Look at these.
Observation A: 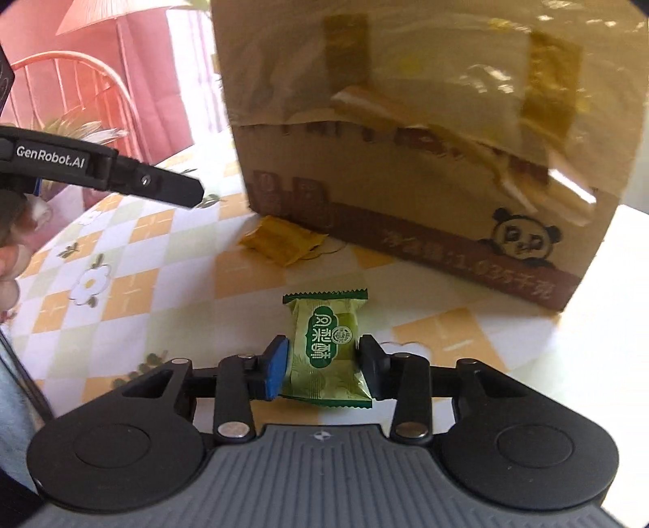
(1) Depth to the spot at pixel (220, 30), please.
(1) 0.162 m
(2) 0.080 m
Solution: 1
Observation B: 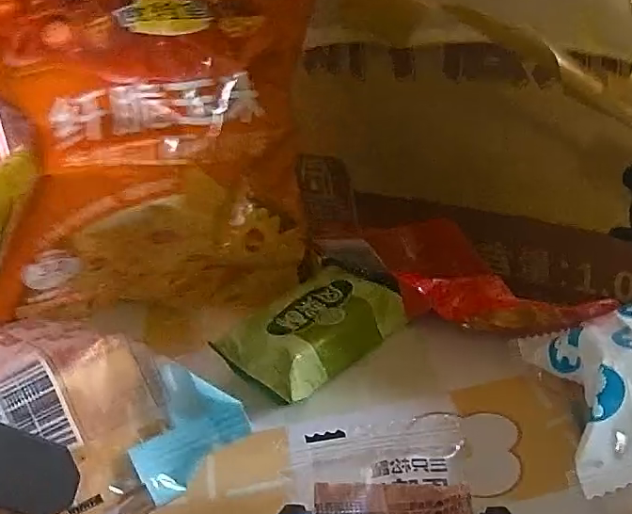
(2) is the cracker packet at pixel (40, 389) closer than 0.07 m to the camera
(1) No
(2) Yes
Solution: 1
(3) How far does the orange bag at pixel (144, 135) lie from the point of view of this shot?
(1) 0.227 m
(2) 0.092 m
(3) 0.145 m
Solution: 1
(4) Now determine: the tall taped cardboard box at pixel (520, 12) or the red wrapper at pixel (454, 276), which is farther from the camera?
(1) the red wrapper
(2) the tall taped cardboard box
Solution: 1
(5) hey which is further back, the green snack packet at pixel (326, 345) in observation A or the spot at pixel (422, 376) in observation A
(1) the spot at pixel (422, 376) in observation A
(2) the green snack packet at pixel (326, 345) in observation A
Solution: 2
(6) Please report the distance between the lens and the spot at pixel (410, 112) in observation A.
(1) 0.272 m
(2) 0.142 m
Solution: 2
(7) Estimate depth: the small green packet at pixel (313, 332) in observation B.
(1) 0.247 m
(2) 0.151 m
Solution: 1
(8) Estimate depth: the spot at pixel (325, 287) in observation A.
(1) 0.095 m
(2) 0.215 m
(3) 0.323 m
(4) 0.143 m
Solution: 2
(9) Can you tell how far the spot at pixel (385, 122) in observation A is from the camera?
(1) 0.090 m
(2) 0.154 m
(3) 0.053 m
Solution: 2
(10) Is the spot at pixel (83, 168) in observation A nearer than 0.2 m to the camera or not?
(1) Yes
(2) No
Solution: 1
